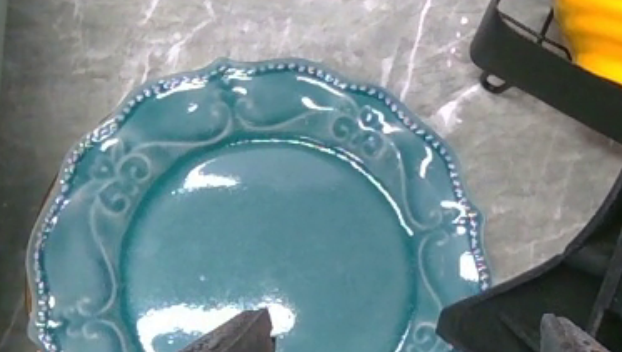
viewer distance to the spot at 252,5 (millimetres) ... 420
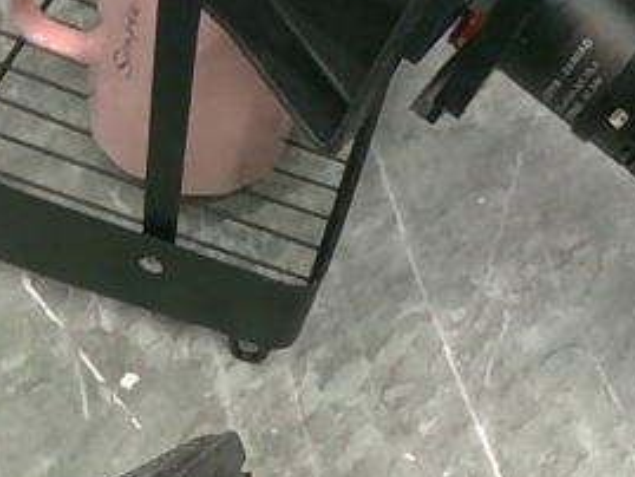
viewer distance to the spot at 251,185 (millimetres) ... 502
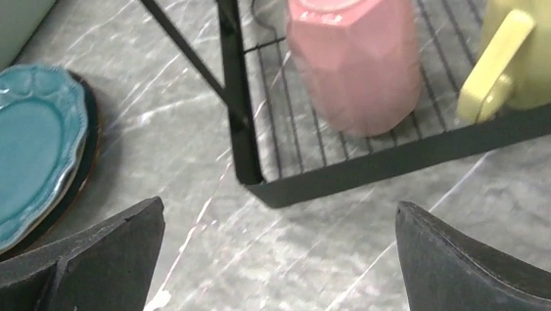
viewer distance to the spot at 143,102 (millimetres) ... 434
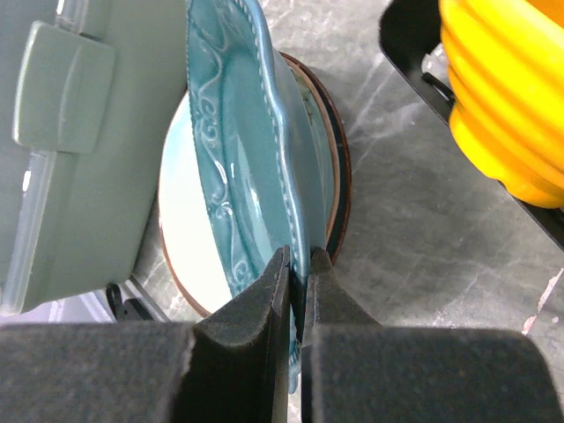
viewer distance to the spot at 453,65 (millimetres) ... 113
